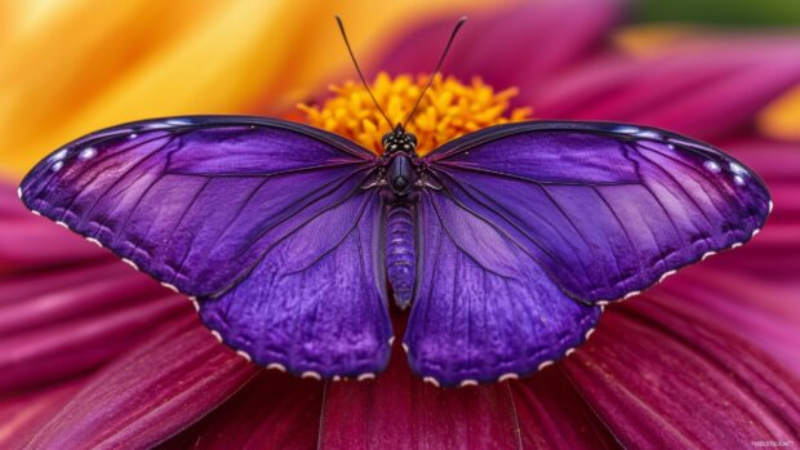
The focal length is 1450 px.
How much distance separates the camera from the butterfly @ (407, 230)?
A: 19.0 cm
B: 28.2 cm
A

Check the length of the butterfly @ (407, 230).
A: 9.4 cm
B: 19.2 cm
A

